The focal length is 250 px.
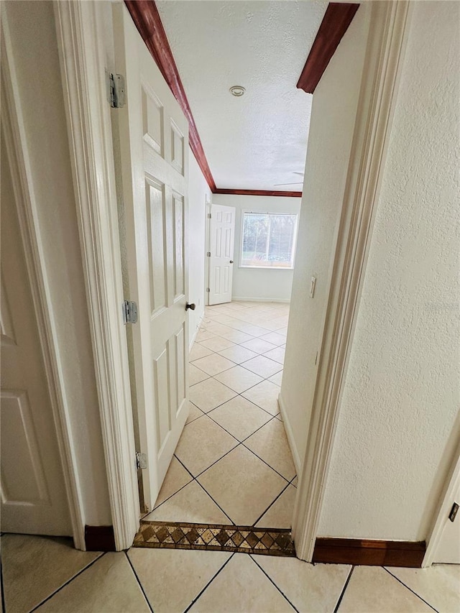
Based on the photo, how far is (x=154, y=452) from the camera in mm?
1216

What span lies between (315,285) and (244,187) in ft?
14.0

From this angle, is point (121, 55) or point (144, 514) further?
point (144, 514)

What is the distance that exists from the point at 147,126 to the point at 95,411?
1135 mm

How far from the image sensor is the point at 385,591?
1.00 metres

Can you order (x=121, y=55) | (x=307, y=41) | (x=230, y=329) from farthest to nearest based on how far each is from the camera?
1. (x=230, y=329)
2. (x=307, y=41)
3. (x=121, y=55)

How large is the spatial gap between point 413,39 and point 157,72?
93 cm

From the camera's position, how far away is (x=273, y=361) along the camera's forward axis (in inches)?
114

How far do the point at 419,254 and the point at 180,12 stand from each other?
4.69 ft

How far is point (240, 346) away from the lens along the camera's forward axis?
3.26 metres

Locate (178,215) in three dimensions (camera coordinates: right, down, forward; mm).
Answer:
(-298, -525, 1426)

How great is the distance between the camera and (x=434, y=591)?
1.00m

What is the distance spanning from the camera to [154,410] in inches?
46.8

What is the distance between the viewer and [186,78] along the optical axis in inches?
61.4

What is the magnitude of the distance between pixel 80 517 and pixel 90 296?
984 millimetres

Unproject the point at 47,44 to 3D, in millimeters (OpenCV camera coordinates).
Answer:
(-506, -728, 683)

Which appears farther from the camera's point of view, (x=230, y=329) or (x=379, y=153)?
(x=230, y=329)

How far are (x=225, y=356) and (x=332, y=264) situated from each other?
2248 mm

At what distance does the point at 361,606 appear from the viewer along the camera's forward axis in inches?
37.6

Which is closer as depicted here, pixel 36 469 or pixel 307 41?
pixel 36 469

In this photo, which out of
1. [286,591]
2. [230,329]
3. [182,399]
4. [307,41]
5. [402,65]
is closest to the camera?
[402,65]

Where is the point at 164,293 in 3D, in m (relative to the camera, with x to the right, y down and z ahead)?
(-0.33, -0.07, 1.26)

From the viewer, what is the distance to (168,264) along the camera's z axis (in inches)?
50.2
